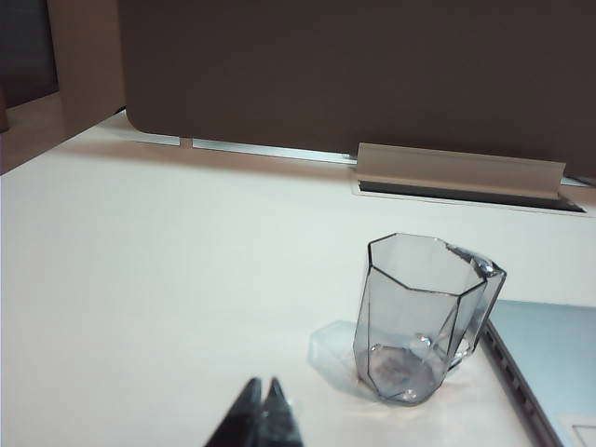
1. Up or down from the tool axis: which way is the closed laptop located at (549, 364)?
down
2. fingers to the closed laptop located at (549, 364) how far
31.3 centimeters
